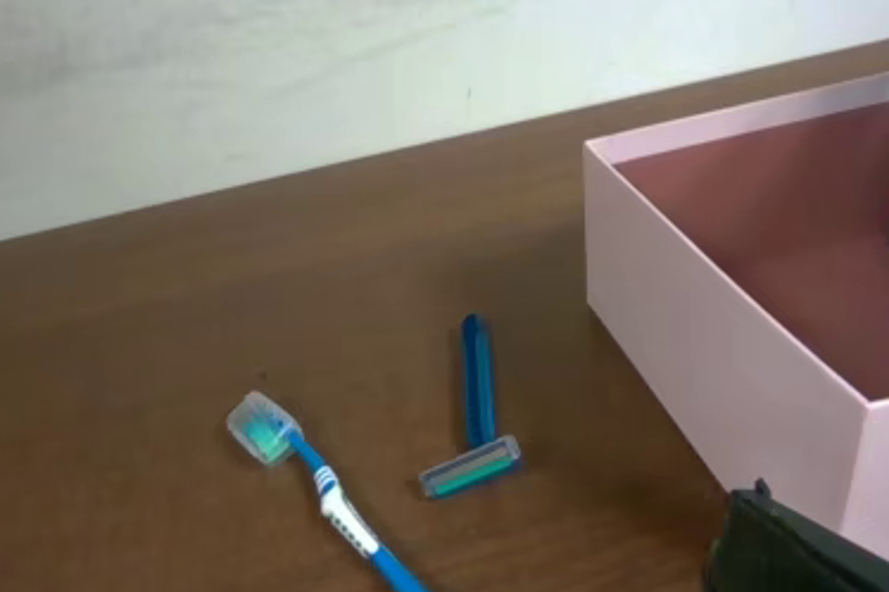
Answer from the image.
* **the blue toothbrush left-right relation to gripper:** Left.
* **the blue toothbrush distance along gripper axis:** 21.4 cm.
